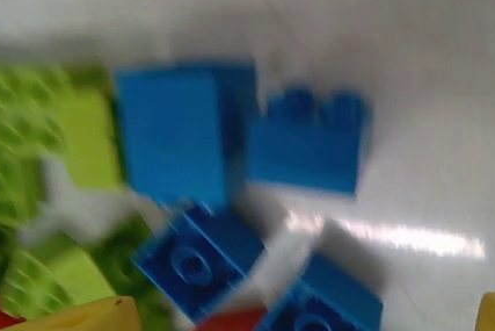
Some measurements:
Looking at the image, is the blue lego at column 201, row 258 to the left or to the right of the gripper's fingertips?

left

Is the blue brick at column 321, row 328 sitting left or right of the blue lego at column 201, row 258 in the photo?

right

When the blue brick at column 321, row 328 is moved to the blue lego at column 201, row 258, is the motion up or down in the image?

up

